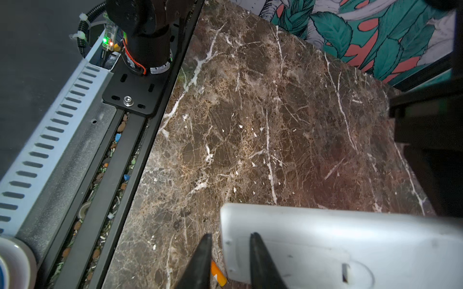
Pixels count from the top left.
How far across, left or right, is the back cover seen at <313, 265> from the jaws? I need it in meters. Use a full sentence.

The left/right gap between the gripper fingers and the back cover seen at <313, 265> measures 0.046 meters to the right.

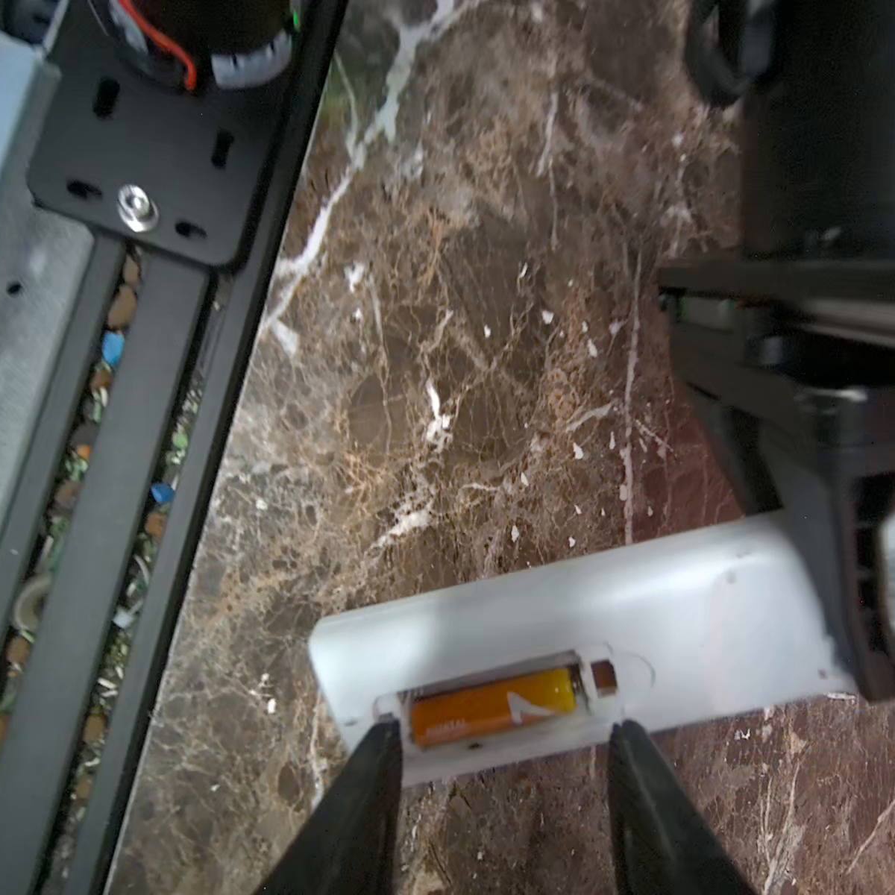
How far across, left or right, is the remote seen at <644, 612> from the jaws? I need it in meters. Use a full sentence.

The left/right gap between the gripper fingers and the remote seen at <644, 612> measures 0.035 meters to the right.

